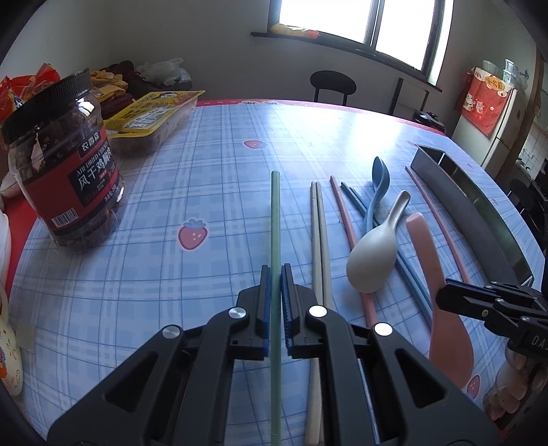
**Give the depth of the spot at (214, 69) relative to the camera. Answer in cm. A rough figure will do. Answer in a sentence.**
The distance between the lens and the spot at (214, 69) is 85 cm.

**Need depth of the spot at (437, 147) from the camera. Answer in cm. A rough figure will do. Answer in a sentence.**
In this image, the depth of the spot at (437, 147) is roughly 41 cm.

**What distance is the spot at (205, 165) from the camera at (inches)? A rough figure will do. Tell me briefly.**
The spot at (205, 165) sits 9 in from the camera.

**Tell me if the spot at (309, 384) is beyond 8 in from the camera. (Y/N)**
N

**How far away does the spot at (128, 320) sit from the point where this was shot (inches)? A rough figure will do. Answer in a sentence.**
Relative to the camera, the spot at (128, 320) sits at a depth of 4 in.

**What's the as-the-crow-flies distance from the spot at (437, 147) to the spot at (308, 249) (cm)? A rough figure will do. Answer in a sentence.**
In the real scene, the spot at (437, 147) and the spot at (308, 249) are separated by 52 cm, point to point.

